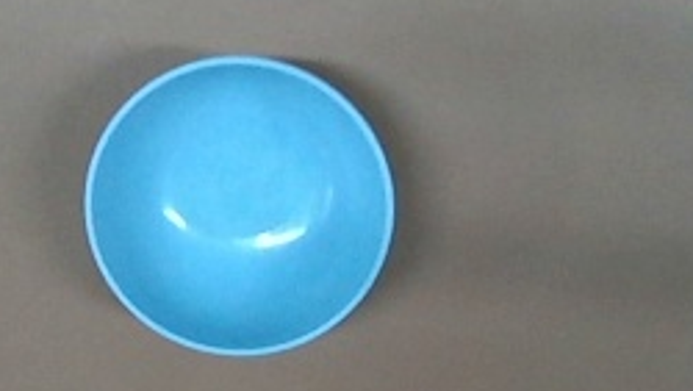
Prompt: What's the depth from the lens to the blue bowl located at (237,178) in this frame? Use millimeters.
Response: 509 mm

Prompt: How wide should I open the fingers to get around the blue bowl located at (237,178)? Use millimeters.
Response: 137 mm

